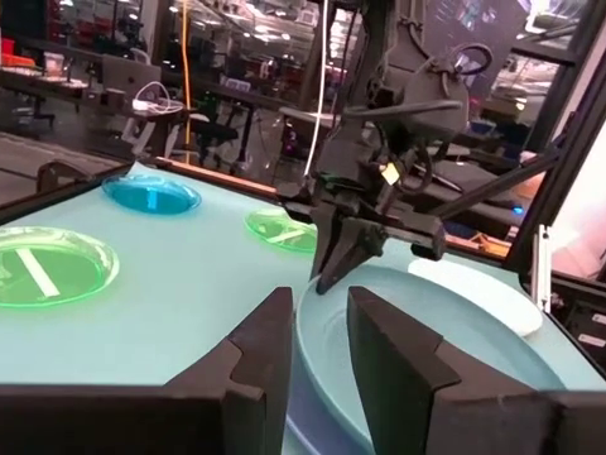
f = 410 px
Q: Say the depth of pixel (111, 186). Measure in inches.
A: 25.4 inches
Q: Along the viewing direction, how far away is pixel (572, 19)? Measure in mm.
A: 3142 millimeters
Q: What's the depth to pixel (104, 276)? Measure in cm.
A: 41.2 centimeters
